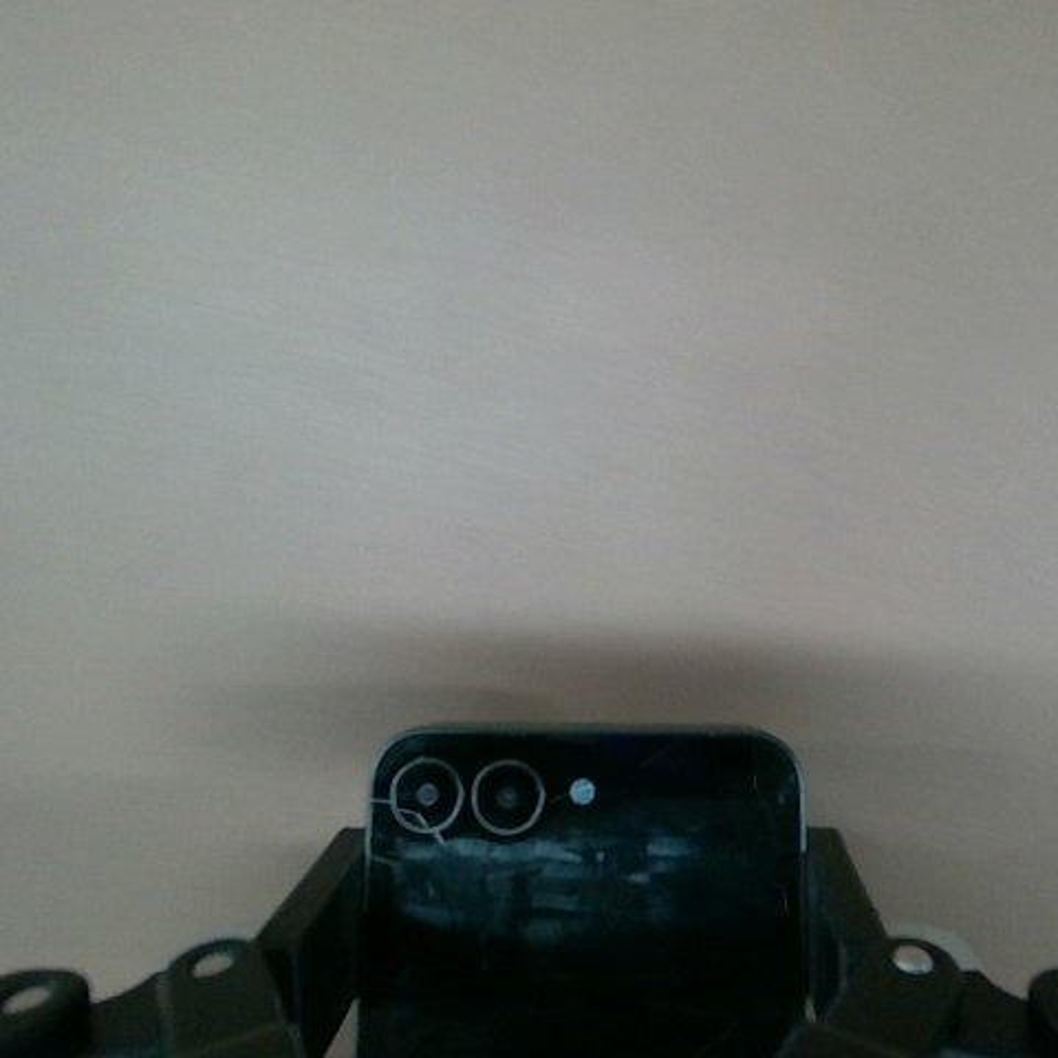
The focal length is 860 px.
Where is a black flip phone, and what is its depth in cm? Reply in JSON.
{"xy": [583, 891], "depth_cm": 13.9}
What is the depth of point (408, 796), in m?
0.140
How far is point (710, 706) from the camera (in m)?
0.206
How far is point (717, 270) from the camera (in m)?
0.203
